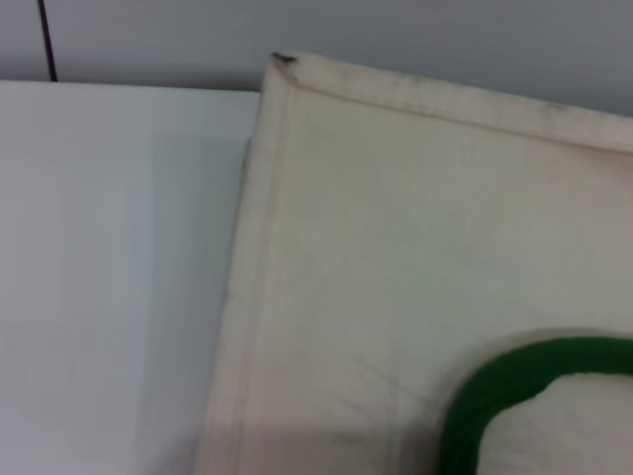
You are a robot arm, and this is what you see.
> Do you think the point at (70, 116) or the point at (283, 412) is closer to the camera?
The point at (283, 412).
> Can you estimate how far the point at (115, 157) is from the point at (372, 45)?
12.6 centimeters.
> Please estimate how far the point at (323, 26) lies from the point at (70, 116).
11.6 centimeters.
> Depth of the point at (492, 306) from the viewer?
25.7 centimeters.
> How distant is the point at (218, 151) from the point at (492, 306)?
13.6 centimeters.
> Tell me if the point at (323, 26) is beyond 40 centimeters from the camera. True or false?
False.
